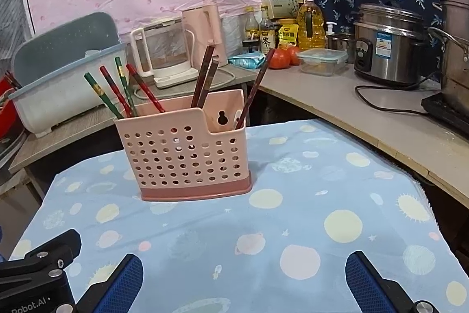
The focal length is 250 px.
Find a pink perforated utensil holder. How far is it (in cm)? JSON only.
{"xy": [186, 153], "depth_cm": 34.5}
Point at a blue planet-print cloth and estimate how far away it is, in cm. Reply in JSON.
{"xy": [243, 238], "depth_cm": 32.0}
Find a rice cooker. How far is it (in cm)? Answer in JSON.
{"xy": [389, 43], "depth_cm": 56.2}
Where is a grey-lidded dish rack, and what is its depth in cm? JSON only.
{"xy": [68, 75], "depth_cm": 53.0}
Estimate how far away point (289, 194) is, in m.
0.38
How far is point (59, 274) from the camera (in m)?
0.09
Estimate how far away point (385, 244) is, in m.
0.28
